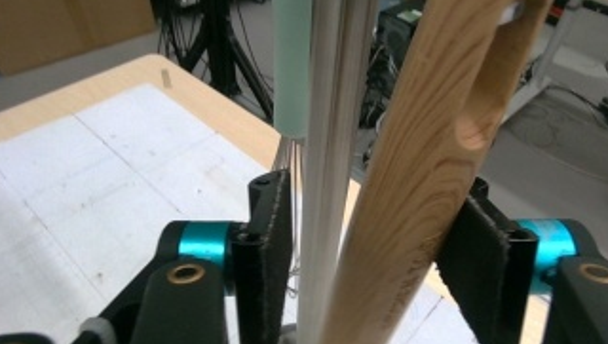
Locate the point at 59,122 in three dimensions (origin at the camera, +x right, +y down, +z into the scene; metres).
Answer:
(-0.376, -0.076, 0.655)

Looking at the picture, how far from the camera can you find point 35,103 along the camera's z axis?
709 mm

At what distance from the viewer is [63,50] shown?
1.951 m

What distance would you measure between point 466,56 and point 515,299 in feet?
0.150

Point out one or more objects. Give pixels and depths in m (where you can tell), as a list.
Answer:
- mint handle (289, 46)
- wooden handle (430, 139): 0.079 m

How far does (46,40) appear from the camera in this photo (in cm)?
188.3

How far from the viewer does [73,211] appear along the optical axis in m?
0.528

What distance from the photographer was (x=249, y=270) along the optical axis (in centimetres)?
7.5

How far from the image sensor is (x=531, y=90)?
5.908ft

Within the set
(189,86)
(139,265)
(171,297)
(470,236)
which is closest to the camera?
(171,297)

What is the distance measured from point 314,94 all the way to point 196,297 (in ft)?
0.290

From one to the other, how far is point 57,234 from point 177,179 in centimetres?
15.5

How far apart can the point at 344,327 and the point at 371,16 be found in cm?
9.2

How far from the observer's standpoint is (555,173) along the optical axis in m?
1.533

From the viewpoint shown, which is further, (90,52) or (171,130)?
(90,52)

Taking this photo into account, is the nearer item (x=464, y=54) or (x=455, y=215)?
(x=464, y=54)

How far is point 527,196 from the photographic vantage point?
144.6cm

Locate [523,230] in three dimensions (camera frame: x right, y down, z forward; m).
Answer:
(0.041, 0.011, 0.076)
